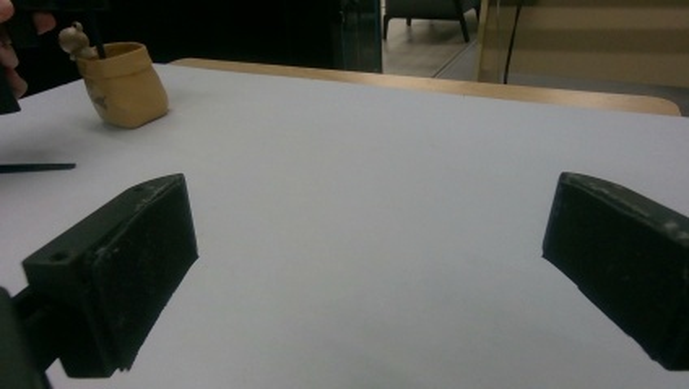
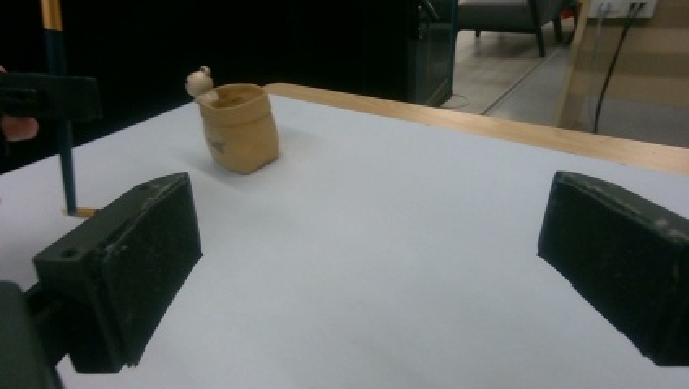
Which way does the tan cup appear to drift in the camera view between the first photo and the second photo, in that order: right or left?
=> Right.
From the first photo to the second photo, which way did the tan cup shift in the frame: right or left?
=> Right.
